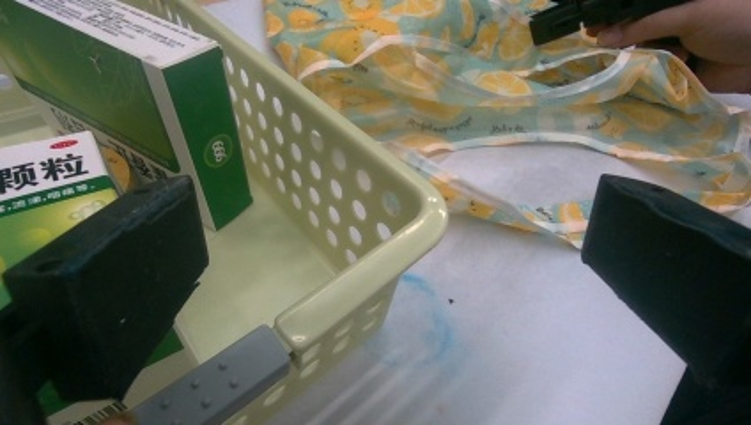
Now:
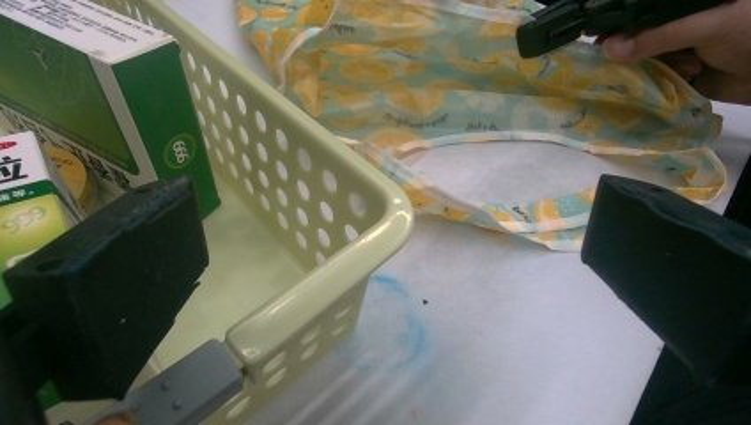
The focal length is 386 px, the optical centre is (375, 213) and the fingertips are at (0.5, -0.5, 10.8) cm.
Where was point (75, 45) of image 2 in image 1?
[129, 51]
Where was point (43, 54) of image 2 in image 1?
[98, 59]
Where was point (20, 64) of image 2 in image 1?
[75, 69]
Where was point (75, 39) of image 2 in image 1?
[129, 45]
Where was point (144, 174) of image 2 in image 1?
[184, 172]
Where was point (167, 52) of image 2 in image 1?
[211, 57]
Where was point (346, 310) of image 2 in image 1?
[377, 306]
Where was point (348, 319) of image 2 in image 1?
[377, 315]
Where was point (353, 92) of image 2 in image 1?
[376, 100]
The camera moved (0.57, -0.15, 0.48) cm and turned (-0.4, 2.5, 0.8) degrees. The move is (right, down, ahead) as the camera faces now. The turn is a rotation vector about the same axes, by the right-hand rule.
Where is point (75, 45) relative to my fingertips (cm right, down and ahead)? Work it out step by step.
Same point in image 1: (129, 51)
Lens distortion: small
With the camera's turn undone = (129, 51) rotated by (0.4, -2.5, -0.8) degrees = (101, 47)
Shift in x = 101 − 75 = 26 px
Pixels from centre = 101 − 375 = -274 px
Depth = (focal length × move right − pixels from centre × move ahead) / shift = (386 × 0.57 − (-274) × 0.48) / 26 = (220.02 − (-131.52)) / 26 = 351.54 / 26 = 13.5 cm
Right of the camera = (x − centre x) × depth / focal length = (75 − 375) × 13.5 / 386 = -10.5 cm
Down from the camera = (y − centre y) × depth / focal length = (45 − 213) × 13.5 / 386 = -5.9 cm
Offset = (right, down, depth) − fingertips = (-10.5, -5.9, 13.5) − (0.5, -0.5, 10.8) = (-11.0, -5.4, 2.7) cm
If I closed now, would that point be between the fingertips? no
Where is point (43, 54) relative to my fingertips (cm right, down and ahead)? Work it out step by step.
Same point in image 1: (98, 59)
Lens distortion: small
With the camera's turn undone = (98, 59) rotated by (0.4, -2.5, -0.8) degrees = (69, 55)
Shift in x = 69 − 43 = 26 px
Pixels from centre = 69 − 375 = -306 px
Depth = (focal length × move right − pixels from centre × move ahead) / shift = (386 × 0.57 − (-306) × 0.48) / 26 = (220.02 − (-146.88)) / 26 = 366.9 / 26 = 14.1 cm
Right of the camera ≈ -12.3 cm
Down from the camera ≈ -5.9 cm
Offset = (right, down, depth) − fingertips = (-12.3, -5.9, 14.1) − (0.5, -0.5, 10.8) = (-12.8, -5.4, 3.3) cm
If I closed now, would that point be between the fingertips? no
